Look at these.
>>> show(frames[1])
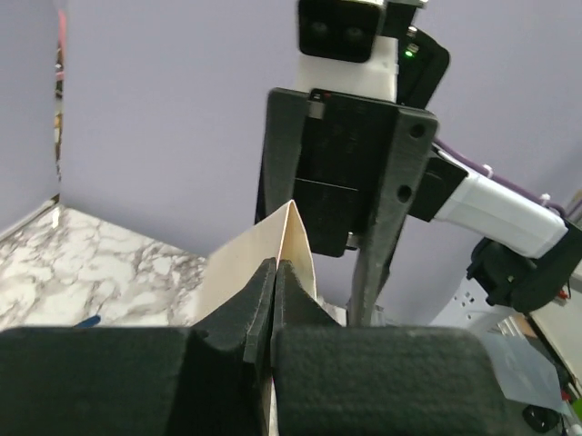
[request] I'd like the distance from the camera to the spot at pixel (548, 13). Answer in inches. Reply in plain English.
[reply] Along the camera's viewing axis, the spot at pixel (548, 13) is 22.0 inches out.
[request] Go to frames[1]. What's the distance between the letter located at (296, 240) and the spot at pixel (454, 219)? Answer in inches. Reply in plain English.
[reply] Straight-line distance, the letter located at (296, 240) to the spot at pixel (454, 219): 10.0 inches.
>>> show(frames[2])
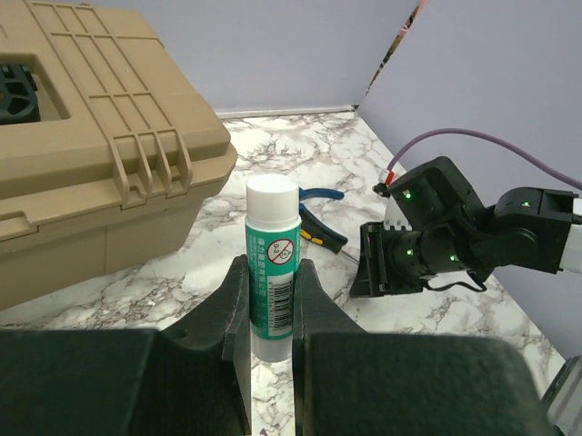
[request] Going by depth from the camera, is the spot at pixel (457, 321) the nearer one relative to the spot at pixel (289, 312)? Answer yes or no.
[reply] No
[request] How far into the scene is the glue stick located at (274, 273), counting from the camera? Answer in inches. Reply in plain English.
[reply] Relative to the camera, the glue stick located at (274, 273) sits at a depth of 4.8 inches.
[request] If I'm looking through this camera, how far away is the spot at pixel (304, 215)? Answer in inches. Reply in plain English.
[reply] The depth of the spot at pixel (304, 215) is 23.6 inches.
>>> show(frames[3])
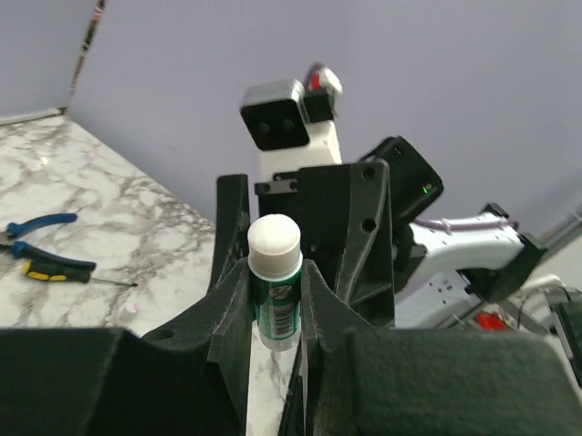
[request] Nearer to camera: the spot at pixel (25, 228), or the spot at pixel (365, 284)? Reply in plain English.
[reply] Comparing how far the spot at pixel (25, 228) and the spot at pixel (365, 284) are from the camera, the nearer is the spot at pixel (365, 284).
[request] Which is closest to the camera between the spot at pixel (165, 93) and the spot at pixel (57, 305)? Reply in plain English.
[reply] Between the spot at pixel (165, 93) and the spot at pixel (57, 305), the lens is nearest to the spot at pixel (57, 305).
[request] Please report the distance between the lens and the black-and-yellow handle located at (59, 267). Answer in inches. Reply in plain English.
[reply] The black-and-yellow handle located at (59, 267) is at a depth of 19.9 inches.
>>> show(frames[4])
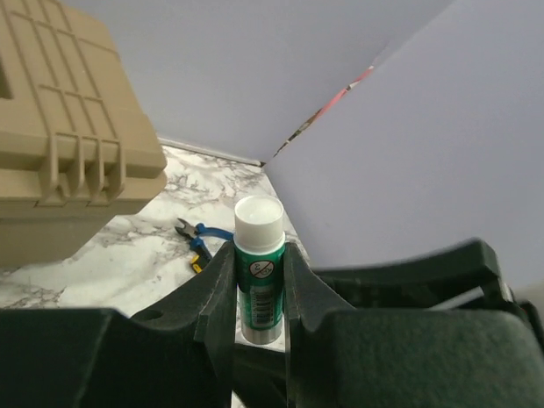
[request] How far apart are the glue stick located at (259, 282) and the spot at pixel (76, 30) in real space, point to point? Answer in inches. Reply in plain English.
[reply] The glue stick located at (259, 282) and the spot at pixel (76, 30) are 13.9 inches apart.
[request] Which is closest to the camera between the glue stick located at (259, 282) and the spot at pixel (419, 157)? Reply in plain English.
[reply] From the camera's viewpoint, the closer of the glue stick located at (259, 282) and the spot at pixel (419, 157) is the glue stick located at (259, 282).
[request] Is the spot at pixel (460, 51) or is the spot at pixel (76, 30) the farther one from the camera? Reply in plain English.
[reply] Checking the spot at pixel (460, 51) against the spot at pixel (76, 30), the farther from the camera turns out to be the spot at pixel (460, 51).
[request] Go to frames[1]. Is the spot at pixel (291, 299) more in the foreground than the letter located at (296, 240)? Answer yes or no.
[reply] Yes
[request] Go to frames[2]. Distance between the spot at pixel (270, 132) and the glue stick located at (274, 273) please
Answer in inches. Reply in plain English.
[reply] Between the spot at pixel (270, 132) and the glue stick located at (274, 273), the distance is 25.0 inches.
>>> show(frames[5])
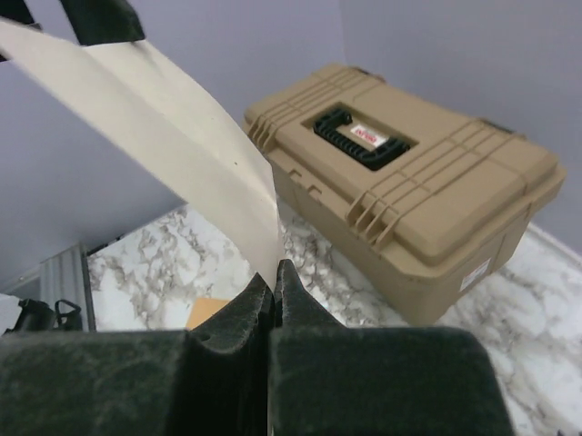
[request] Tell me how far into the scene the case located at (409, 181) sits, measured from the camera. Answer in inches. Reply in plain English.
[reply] The case located at (409, 181) appears at a camera distance of 16.4 inches.
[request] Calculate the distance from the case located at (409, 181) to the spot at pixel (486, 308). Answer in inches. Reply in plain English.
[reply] Straight-line distance, the case located at (409, 181) to the spot at pixel (486, 308): 9.8 inches.
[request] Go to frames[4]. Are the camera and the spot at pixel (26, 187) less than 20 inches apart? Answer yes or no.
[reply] Yes
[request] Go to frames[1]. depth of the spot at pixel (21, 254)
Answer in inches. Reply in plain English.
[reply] The picture puts the spot at pixel (21, 254) at a depth of 25.9 inches.
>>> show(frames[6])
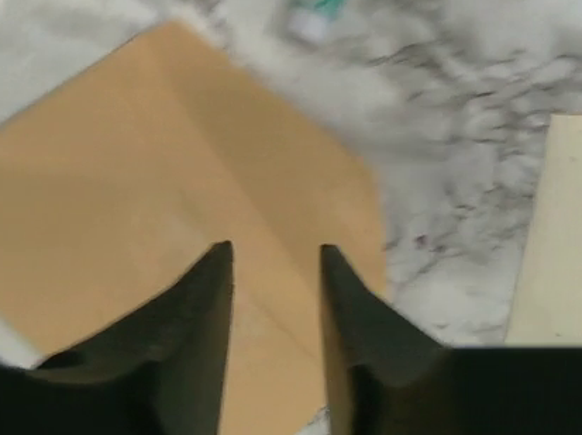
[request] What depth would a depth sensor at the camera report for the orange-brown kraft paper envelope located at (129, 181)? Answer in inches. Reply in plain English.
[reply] Seen from the camera, the orange-brown kraft paper envelope located at (129, 181) lies at a depth of 9.2 inches.
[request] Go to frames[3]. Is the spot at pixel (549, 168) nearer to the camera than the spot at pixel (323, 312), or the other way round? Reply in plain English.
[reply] Of the two, the spot at pixel (323, 312) and the spot at pixel (549, 168), the one nearest the camera is the spot at pixel (323, 312).
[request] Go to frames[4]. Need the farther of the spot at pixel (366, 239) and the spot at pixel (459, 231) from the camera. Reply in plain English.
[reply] Of the spot at pixel (366, 239) and the spot at pixel (459, 231), the one farther from the camera is the spot at pixel (366, 239).
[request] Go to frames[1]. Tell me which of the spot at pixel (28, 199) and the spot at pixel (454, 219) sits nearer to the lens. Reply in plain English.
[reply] Measured from the camera, the closer of the spot at pixel (28, 199) and the spot at pixel (454, 219) is the spot at pixel (454, 219).
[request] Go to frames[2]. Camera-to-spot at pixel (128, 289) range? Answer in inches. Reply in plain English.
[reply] Along the camera's viewing axis, the spot at pixel (128, 289) is 16.8 inches out.
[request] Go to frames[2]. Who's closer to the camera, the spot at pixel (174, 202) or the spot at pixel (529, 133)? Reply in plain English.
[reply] Between the spot at pixel (174, 202) and the spot at pixel (529, 133), the one more in the foreground is the spot at pixel (174, 202).
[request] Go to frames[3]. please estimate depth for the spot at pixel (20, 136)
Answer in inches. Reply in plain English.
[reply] The distance between the lens and the spot at pixel (20, 136) is 26.7 inches.
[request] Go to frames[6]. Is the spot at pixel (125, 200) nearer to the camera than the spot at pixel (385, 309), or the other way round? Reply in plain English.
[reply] Comparing the spot at pixel (385, 309) with the spot at pixel (125, 200), the nearer to the camera is the spot at pixel (385, 309).
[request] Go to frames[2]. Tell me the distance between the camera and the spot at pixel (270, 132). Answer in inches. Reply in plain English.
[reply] The spot at pixel (270, 132) lies at roughly 28.6 inches from the camera.
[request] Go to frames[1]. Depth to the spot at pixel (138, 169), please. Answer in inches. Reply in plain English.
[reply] Along the camera's viewing axis, the spot at pixel (138, 169) is 30.9 inches out.
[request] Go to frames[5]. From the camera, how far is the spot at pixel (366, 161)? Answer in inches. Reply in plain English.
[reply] The distance from the camera to the spot at pixel (366, 161) is 18.0 inches.
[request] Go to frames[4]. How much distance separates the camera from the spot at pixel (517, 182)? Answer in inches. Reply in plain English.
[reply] The z-distance from the camera to the spot at pixel (517, 182) is 26.1 inches.
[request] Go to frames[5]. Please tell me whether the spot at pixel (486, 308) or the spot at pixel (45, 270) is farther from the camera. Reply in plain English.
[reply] Of the spot at pixel (486, 308) and the spot at pixel (45, 270), the one sitting further away is the spot at pixel (45, 270).
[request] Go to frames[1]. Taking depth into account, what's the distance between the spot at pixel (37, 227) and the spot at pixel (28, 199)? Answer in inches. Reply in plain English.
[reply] In the real scene, the spot at pixel (37, 227) and the spot at pixel (28, 199) are separated by 2.7 inches, point to point.
